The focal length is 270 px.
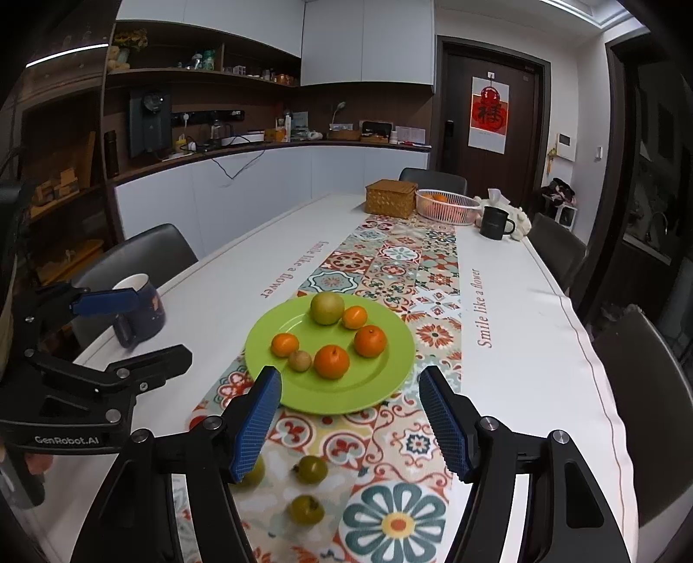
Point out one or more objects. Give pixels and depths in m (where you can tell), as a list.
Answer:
- small brown fruit (300, 360): 0.302 m
- black mug (494, 223): 0.749 m
- dark blue mug (139, 310)
- pear (327, 308): 0.363 m
- wicker box (390, 197): 0.849 m
- green plate (381, 386): 0.284 m

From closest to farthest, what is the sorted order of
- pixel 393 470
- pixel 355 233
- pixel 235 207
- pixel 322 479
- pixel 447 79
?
pixel 322 479
pixel 393 470
pixel 355 233
pixel 235 207
pixel 447 79

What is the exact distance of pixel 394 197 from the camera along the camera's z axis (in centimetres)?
84.4

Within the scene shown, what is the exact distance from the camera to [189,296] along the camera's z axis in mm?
446

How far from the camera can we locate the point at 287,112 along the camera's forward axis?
192.3cm

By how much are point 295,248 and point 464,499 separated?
0.594m

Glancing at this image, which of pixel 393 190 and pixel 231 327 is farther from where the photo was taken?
pixel 393 190

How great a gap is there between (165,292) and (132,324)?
159mm

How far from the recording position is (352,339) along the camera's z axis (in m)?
0.364

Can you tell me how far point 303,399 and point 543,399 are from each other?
1.019 feet

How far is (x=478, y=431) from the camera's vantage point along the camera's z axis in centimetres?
7.3

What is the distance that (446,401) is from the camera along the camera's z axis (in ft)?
0.299

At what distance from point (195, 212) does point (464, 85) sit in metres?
2.225

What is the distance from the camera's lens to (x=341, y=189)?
76.82 inches

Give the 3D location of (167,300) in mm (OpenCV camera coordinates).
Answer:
(-357, 4, 432)

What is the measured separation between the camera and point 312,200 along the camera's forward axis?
41.69 inches

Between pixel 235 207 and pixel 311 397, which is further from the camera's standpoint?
pixel 235 207

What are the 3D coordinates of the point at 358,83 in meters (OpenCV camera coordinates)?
(0.058, -1.593, 1.510)
